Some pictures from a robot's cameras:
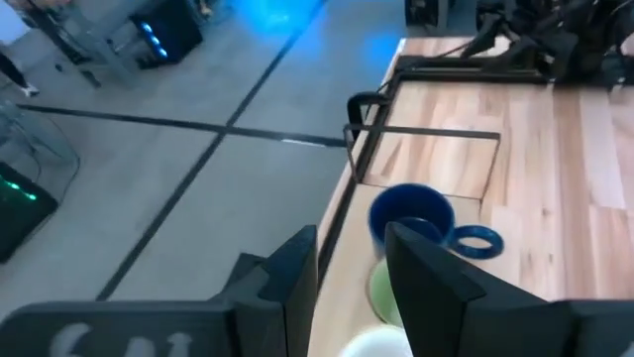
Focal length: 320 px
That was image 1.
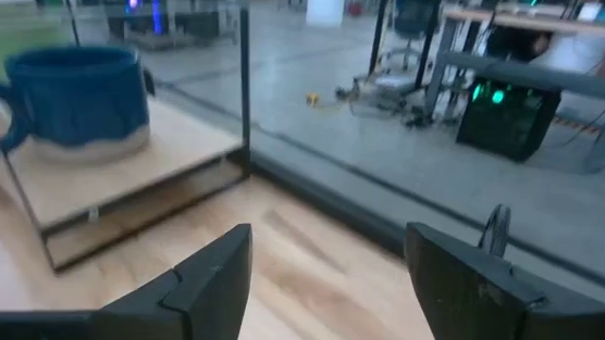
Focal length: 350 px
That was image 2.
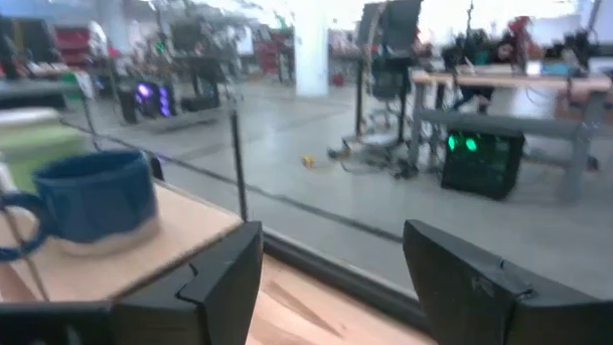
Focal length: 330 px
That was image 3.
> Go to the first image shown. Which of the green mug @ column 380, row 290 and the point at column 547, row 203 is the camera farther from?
The point at column 547, row 203.
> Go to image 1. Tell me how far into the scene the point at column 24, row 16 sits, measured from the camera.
Around 2.84 metres.
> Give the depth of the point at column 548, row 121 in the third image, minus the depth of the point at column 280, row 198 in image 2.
1.96 metres.
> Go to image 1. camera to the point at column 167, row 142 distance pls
Around 2.43 metres.
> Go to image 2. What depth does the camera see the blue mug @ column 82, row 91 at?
Around 0.29 metres.
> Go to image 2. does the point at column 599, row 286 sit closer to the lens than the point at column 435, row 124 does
Yes.
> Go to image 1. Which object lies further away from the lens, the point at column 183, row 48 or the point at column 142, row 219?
The point at column 183, row 48.
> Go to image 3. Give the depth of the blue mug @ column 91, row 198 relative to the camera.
Around 0.31 metres.
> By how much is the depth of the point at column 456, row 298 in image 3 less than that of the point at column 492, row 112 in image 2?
2.37 metres.
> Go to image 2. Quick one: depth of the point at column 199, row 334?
Around 0.06 metres.
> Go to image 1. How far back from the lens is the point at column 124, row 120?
Around 2.81 metres.
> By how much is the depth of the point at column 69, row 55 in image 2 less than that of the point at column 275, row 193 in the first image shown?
1.51 metres.
